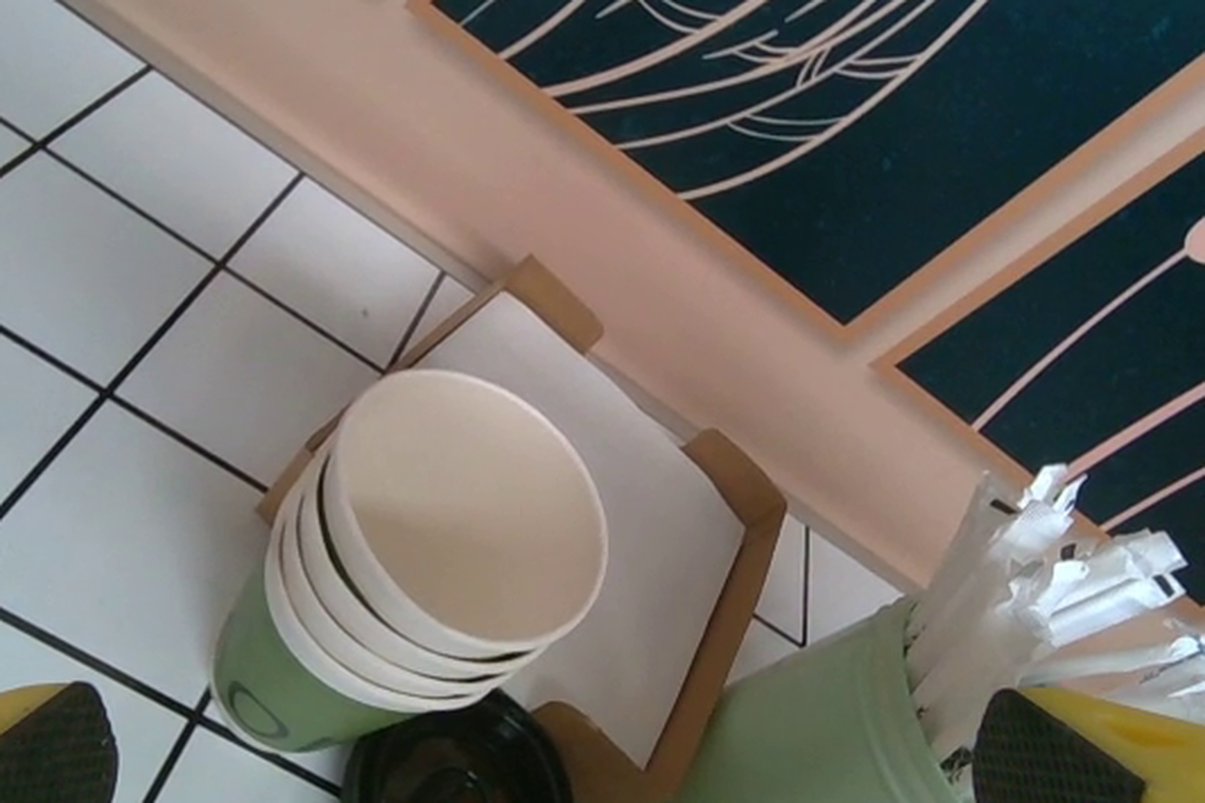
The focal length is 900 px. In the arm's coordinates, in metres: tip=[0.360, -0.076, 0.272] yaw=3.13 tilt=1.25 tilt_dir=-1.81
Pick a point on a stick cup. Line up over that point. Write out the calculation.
Stick cup: pixel (830, 761)
Going straight down, the gripper lands: below the image
Gap right in the image ~ 0.229 m
Gap up in the image ~ 0.082 m
Image right, in the arm's axes = (cos(yaw), sin(yaw)) = (cos(3.13), sin(3.13)) = (-1.000, 0.012)
Image up, in the arm's axes = (-sin(yaw), cos(yaw)) = (-0.012, -1.000)
Move = gap right * image right + gap up * image up = 0.229 * (-1.000, 0.012) + 0.082 * (-0.012, -1.000) = (-0.230, -0.079) m
Target = tip + move = (0.360, -0.076) + (-0.230, -0.079) = (0.130, -0.155) m
Length of the move = sqrt((-0.230)**2 + (-0.079)**2) = 0.243 m
Lined up before moving (within 0.02 m)? 0.243 >= 0.02, so no
